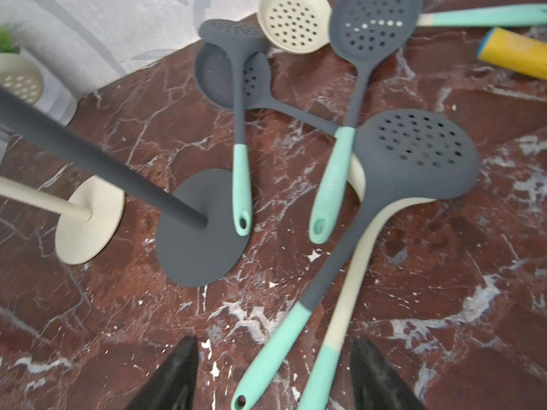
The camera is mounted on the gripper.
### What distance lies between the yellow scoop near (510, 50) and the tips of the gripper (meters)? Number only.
0.307

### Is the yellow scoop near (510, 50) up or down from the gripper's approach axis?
up

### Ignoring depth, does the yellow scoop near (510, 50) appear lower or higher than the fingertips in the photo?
higher

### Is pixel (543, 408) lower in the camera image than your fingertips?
yes

